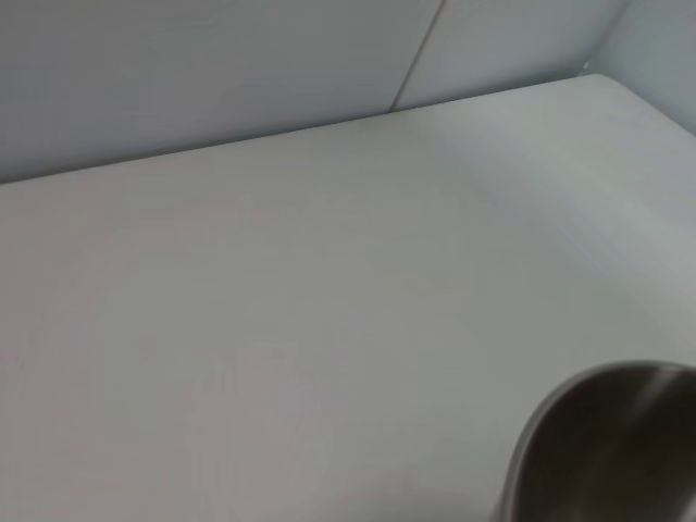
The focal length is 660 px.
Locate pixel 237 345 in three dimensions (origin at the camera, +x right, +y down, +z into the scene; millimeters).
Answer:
(-48, 38, 307)

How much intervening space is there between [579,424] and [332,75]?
0.946 feet

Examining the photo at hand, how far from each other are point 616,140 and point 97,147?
1.602 feet

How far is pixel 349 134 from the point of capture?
0.476m

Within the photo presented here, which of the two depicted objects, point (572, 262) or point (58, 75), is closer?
point (58, 75)

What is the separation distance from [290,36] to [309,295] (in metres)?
0.159

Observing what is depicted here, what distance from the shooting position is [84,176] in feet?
1.144

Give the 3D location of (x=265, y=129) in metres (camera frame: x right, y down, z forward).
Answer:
(-0.050, -0.090, 0.443)

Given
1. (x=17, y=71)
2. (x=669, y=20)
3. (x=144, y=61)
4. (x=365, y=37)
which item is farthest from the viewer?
(x=669, y=20)

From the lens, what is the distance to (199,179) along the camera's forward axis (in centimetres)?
38.0

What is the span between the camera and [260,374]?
30.0 cm

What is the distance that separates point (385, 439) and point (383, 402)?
0.020 metres

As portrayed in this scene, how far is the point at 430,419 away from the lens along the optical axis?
31.7 centimetres

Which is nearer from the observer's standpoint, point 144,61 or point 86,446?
point 86,446

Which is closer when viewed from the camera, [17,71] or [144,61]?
[17,71]

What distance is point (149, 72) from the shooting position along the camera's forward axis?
344 millimetres

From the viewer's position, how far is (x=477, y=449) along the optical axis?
314 mm

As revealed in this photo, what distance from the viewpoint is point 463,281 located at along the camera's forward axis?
1.323 feet

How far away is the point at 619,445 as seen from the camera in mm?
275

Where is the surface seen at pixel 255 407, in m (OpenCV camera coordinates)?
(-0.037, 0.062, 0.287)

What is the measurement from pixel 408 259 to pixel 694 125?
0.519 m

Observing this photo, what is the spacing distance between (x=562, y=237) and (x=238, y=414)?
295mm

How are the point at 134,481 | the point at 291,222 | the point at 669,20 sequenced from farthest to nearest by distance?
the point at 669,20
the point at 291,222
the point at 134,481
